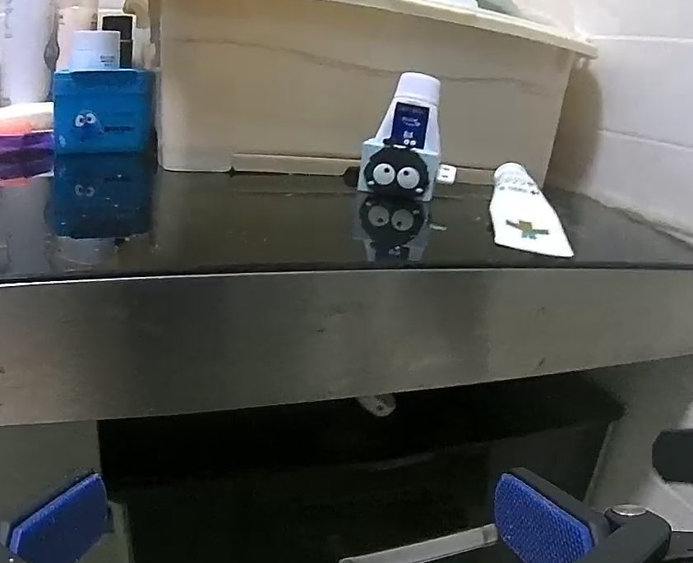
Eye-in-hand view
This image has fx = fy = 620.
Compared with pixel (122, 182), is pixel (487, 108) farther from the camera? Write 1 for yes and 0 for no. 1
depth check: pixel (321, 330) vs pixel (551, 56), which is farther pixel (551, 56)
Now find how far pixel (550, 11) is from pixel (321, 330). I need it in cm. A rough figure will do. Just the number. 52
